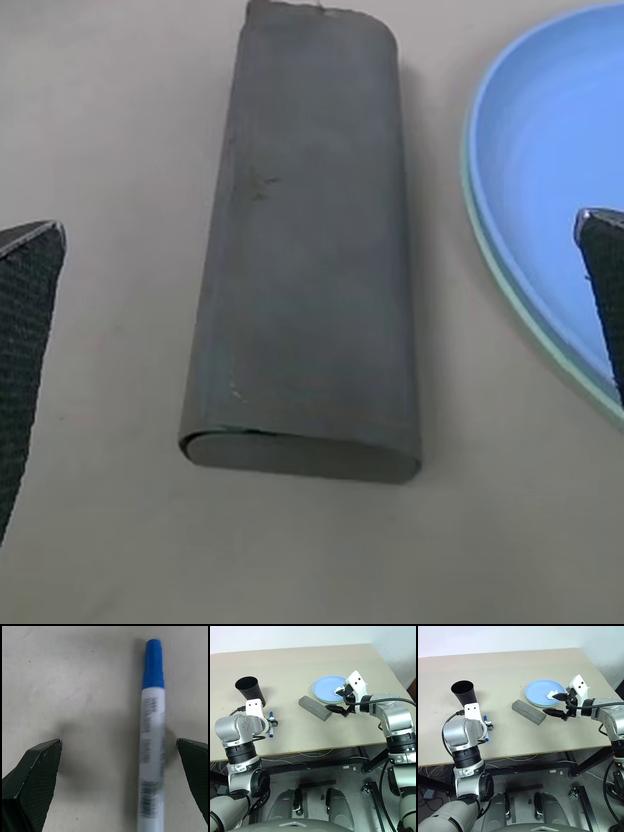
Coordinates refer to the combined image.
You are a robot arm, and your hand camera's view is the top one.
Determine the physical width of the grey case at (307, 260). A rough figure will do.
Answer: Approx. 58 mm.
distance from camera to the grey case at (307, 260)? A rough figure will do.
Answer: Approx. 219 mm.
